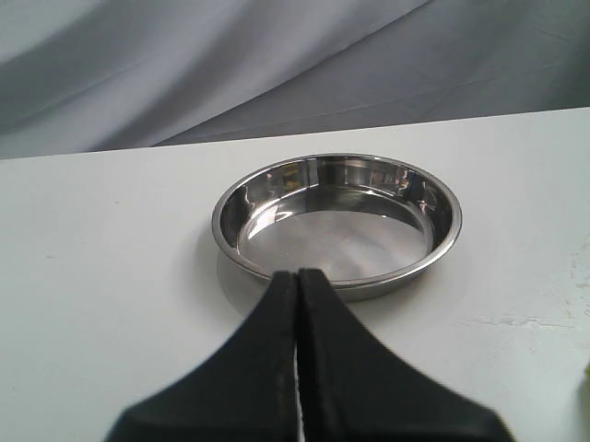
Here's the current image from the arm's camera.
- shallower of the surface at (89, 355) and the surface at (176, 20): The surface at (89, 355)
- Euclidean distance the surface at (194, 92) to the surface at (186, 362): 776 millimetres
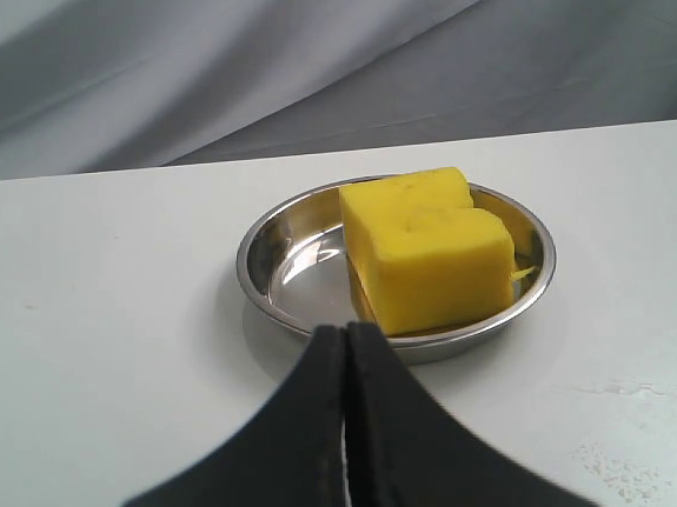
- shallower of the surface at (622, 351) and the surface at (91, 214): The surface at (622, 351)
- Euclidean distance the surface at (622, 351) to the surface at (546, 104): 790 millimetres
